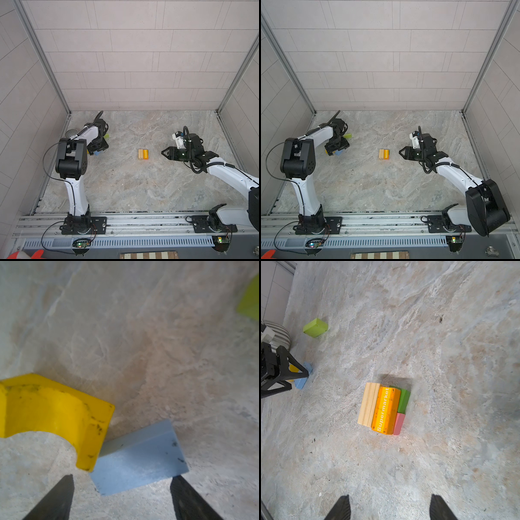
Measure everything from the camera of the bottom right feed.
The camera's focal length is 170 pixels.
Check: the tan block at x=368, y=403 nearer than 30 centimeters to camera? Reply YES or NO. YES
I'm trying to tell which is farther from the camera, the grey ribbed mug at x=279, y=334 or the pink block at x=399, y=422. the grey ribbed mug
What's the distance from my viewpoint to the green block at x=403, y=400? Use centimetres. 23.5 centimeters
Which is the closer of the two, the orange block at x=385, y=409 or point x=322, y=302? the orange block at x=385, y=409
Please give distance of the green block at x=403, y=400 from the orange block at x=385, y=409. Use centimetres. 2.7 centimeters
